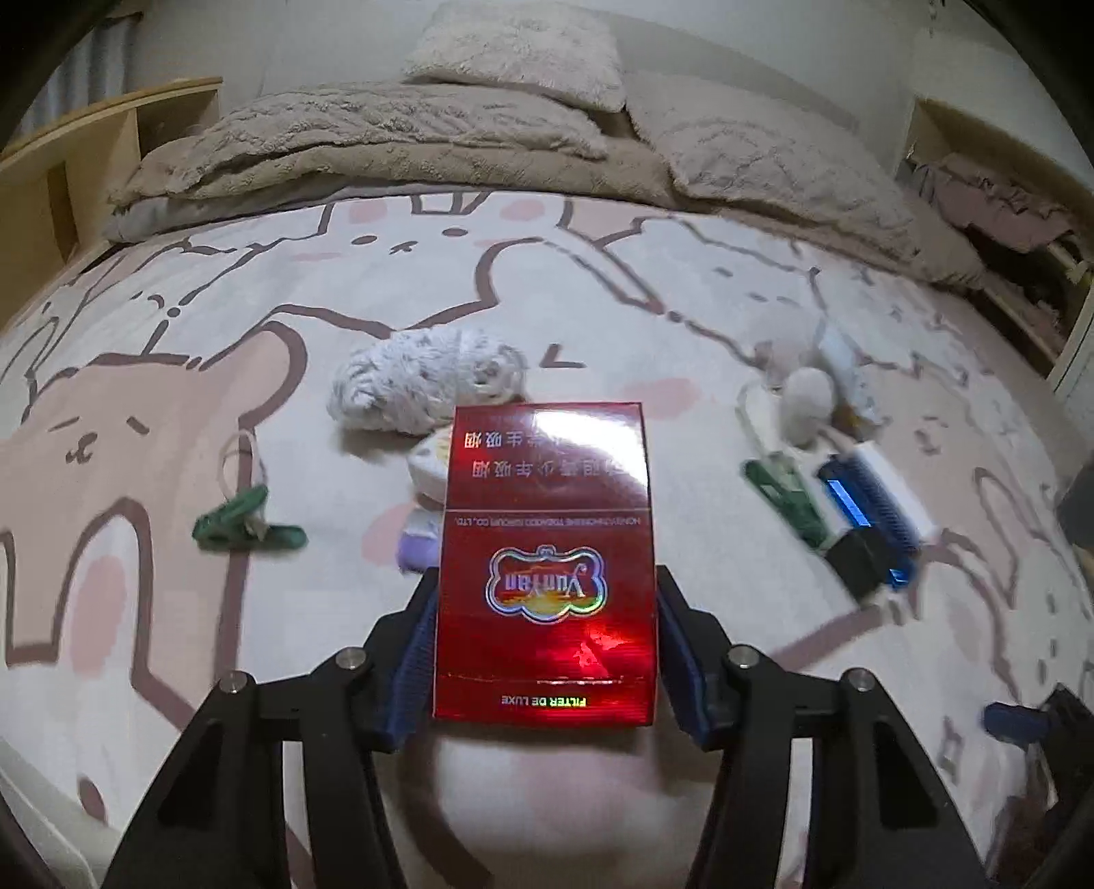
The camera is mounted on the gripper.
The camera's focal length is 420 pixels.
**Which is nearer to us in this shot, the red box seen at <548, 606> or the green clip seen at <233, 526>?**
The red box

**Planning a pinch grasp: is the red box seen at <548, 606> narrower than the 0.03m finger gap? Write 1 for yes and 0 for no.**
0

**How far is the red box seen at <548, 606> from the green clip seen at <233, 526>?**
About 123mm

